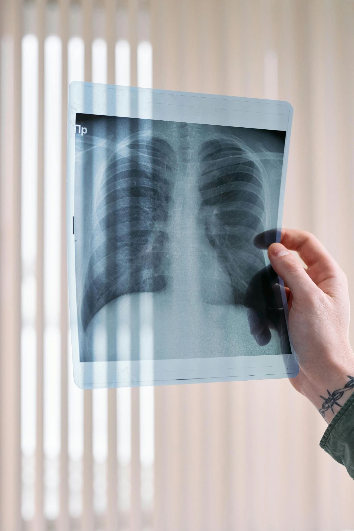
the x-ray film depth value - 456 mm.
point <217, 171>/point <51, 152> farther from lens - Point <51, 152>.
point <5, 73> depth estimate - 616 mm.
estimated depth of point <326, 325> - 465 mm.
